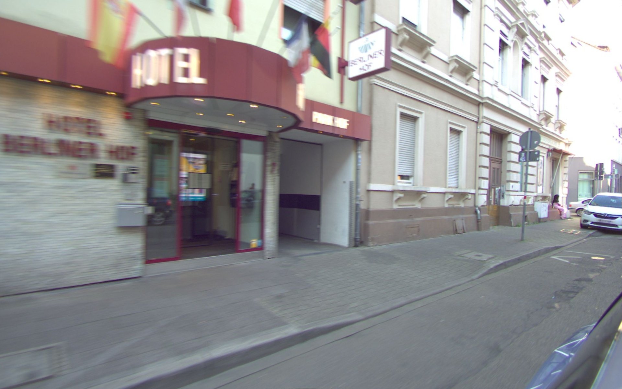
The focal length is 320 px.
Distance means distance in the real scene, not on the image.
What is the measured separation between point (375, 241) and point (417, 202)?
2344 millimetres

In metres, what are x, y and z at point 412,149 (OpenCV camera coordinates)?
(3.11, -1.17, 9.48)

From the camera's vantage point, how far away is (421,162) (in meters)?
9.53

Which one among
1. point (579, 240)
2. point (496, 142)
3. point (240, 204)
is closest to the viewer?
point (240, 204)

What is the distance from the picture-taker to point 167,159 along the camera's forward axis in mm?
5060

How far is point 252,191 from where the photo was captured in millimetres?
6126

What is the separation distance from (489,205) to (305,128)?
905cm

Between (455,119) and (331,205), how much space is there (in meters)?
5.68

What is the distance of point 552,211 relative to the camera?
1762 cm

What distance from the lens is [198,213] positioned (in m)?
7.79

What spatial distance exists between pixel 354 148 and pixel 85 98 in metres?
5.41

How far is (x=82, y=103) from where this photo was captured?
4.27 m

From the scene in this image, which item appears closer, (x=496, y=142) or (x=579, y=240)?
(x=579, y=240)

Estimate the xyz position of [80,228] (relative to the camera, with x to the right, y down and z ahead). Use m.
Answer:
(-3.02, 0.49, 4.29)

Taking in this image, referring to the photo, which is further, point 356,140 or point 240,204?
point 356,140

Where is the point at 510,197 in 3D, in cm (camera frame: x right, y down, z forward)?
(877, 27, 1386)

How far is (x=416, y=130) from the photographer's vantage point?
952 cm

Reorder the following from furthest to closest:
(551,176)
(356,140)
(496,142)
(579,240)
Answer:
(551,176) → (496,142) → (579,240) → (356,140)

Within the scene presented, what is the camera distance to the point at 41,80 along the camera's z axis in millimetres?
3964

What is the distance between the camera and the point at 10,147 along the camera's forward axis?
3798 mm

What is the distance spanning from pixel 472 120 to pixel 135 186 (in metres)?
11.1

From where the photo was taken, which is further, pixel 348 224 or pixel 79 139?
pixel 348 224

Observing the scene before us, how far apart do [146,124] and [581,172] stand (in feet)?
126
